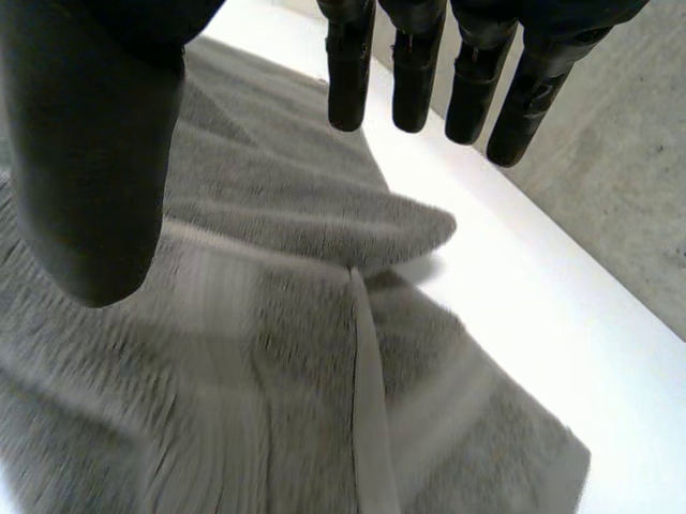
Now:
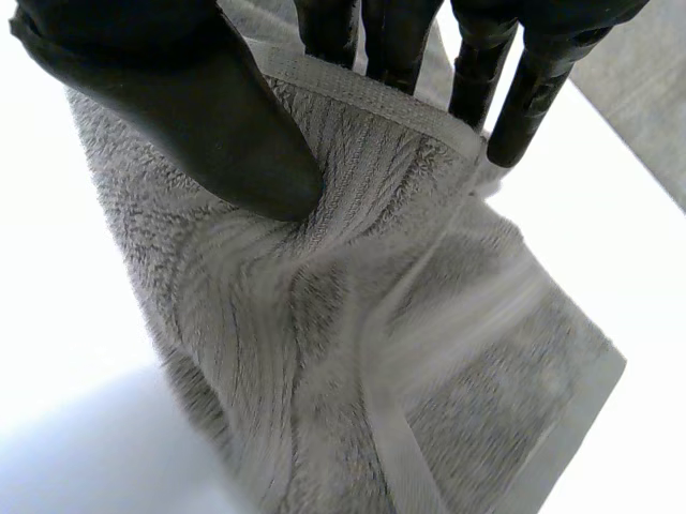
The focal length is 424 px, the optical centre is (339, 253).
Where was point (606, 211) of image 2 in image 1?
[539, 282]
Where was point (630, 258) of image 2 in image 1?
[570, 328]
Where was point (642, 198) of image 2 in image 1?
[569, 264]
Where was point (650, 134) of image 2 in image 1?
[564, 203]
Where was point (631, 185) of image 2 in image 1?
[558, 253]
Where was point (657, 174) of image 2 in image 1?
[578, 238]
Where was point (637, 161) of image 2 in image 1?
[558, 228]
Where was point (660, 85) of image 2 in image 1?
[564, 160]
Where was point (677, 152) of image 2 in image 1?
[591, 218]
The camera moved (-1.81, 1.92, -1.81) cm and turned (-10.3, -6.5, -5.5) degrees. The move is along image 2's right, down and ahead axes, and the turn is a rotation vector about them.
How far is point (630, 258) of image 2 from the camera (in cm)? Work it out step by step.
Match in image 1: (570, 328)
Lens distortion: small
Without the rotation = (570, 328) rotated by (10.3, 6.5, 5.5) degrees = (626, 279)
Shift in y = 279 - 258 = 21 px
Pixels from centre = 279 - 253 = 26 px
Depth = (focal length * move down - pixels from centre * move ahead) / shift = (424 * 1.92 - 26 * (-1.81)) / 21 = (814.08 - (-47.06)) / 21 = 861.14 / 21 = 41.0 cm
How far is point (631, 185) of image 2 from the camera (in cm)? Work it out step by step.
Match in image 1: (558, 253)
Lens distortion: small
Without the rotation = (558, 253) rotated by (10.3, 6.5, 5.5) degrees = (629, 199)
Shift in y = 199 - 185 = 14 px
Pixels from centre = 199 - 253 = -54 px
Depth = (focal length * move down - pixels from centre * move ahead) / shift = (424 * 1.92 - (-54) * (-1.81)) / 14 = (814.08 - 97.74) / 14 = 716.34 / 14 = 51.2 cm
